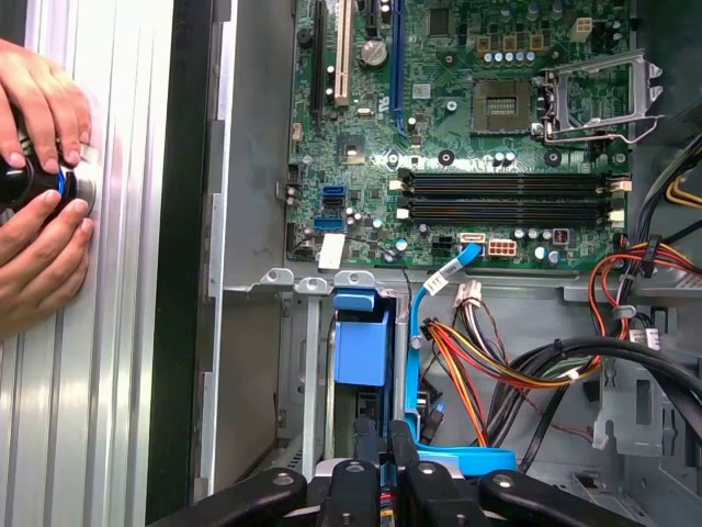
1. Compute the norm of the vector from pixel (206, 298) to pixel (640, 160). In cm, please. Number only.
30.7
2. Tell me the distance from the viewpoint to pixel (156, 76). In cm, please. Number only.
37.9
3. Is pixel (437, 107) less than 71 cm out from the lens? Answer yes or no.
yes
